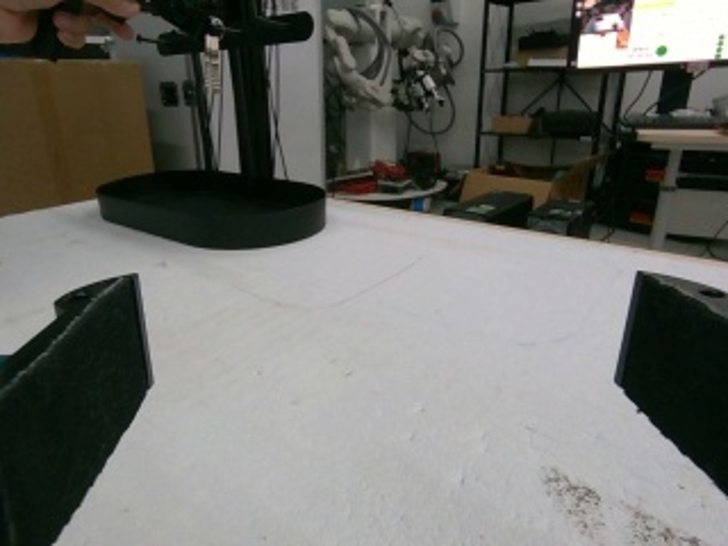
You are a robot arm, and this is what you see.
Query: Between pixel <558, 506> and pixel <472, 387>, which is nearer the lens?
Result: In the depth comparison of pixel <472, 387> and pixel <558, 506>, the closer one is pixel <558, 506>.
Query: What's the camera depth reading for pixel <437, 114>?
Result: Pixel <437, 114> appears at a camera distance of 362.3 cm.
Query: What is the depth value of pixel <271, 296>?
Result: From the viewpoint of this photo, pixel <271, 296> is 33.1 cm away.
Query: Can you measure pixel <558, 506> to pixel <437, 114>?
Result: The real-world distance between pixel <558, 506> and pixel <437, 114> is approximately 369.1 cm.
Query: Tell me the distance from the viewpoint to pixel <549, 483>.
Result: Pixel <549, 483> lies at roughly 18.1 cm from the camera.
Query: Please determine how far apart pixel <476, 312> and pixel <663, 294> are.
Result: distance from pixel <476, 312> to pixel <663, 294> is roughly 22.1 cm
Query: depth of pixel <663, 294>
Result: The estimated depth of pixel <663, 294> from the camera is 8.9 cm.
Query: Pixel <476, 312> is how far from the camera?
Result: Pixel <476, 312> appears at a camera distance of 30.8 cm.
